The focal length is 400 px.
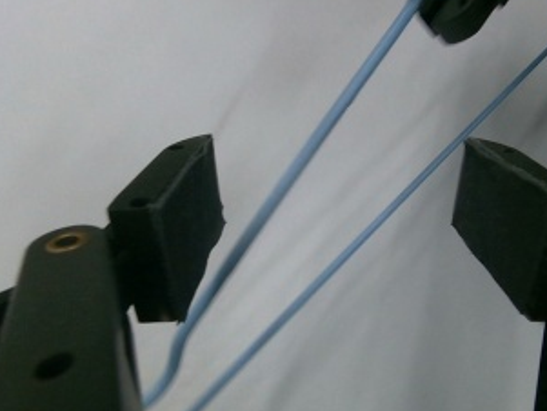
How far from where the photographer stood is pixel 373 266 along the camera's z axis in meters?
0.229

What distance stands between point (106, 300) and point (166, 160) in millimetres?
42

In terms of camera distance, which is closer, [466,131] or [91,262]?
[91,262]

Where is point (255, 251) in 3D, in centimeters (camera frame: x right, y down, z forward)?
(-1.0, 2.7, 23.2)

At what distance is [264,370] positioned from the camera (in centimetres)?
20.5

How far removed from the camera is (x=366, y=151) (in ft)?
0.861

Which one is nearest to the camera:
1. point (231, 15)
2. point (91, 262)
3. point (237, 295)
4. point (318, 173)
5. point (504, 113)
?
point (91, 262)

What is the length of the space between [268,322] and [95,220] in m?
0.115

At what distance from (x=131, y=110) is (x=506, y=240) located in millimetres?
246

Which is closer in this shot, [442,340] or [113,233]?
[113,233]

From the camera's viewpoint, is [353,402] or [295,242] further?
[295,242]

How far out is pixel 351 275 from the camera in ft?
0.743

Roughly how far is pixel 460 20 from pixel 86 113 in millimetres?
232

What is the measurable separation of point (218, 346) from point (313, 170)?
0.120 meters

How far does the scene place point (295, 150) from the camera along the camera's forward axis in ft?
0.858

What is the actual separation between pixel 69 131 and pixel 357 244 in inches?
7.63

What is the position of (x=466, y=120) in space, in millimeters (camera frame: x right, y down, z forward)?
(142, -62, 276)

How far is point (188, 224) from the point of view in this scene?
93 mm

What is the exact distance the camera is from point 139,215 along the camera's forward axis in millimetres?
79

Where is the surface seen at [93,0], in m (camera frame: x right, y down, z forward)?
(-0.136, -0.156, 0.313)

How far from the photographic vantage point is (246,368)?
205 mm

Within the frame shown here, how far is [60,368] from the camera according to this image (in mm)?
56

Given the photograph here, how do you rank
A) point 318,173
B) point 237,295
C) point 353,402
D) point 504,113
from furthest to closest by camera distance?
point 504,113 > point 318,173 > point 237,295 > point 353,402
